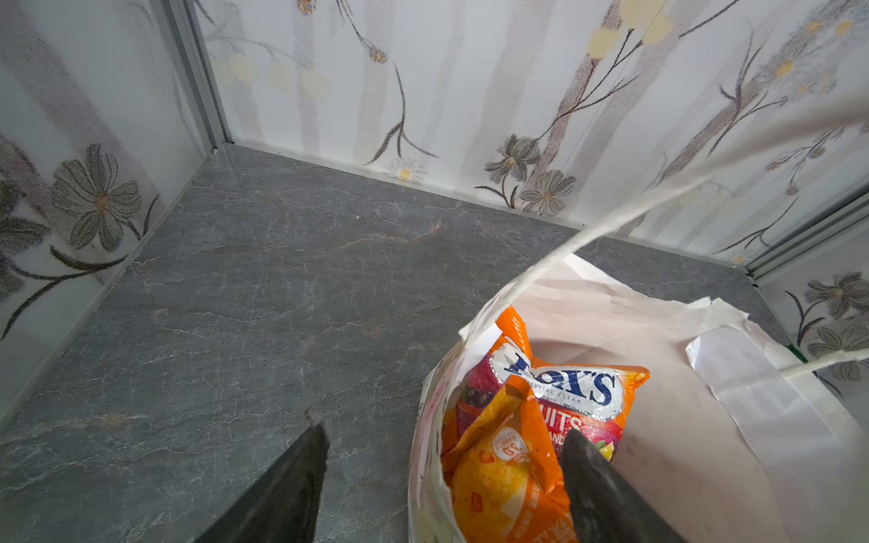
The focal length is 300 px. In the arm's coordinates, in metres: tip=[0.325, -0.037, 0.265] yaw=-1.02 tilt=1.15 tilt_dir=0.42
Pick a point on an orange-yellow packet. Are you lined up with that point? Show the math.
Orange-yellow packet: at (502, 470)
Spot straight below the gripper: (412, 464)
Error right in the picture ≈ 0.042 m
Error up in the picture ≈ -0.001 m
Picture right, in the arm's axes = (cos(yaw), sin(yaw)) = (cos(-1.02), sin(-1.02)) = (0.523, -0.852)
Picture up, in the arm's axes = (-sin(yaw), cos(yaw)) = (0.852, 0.523)
Move = error right × picture right + error up × picture up = 0.042 × (0.523, -0.852) + (-0.001) × (0.852, 0.523) = (0.021, -0.036) m
Goal = tip + move = (0.325, -0.037) + (0.021, -0.036) = (0.346, -0.073) m
Distance to move = √(0.021² + (-0.036)²) = 0.042 m
Lined up (within 0.02 m)? 0.042 ≥ 0.02, so no
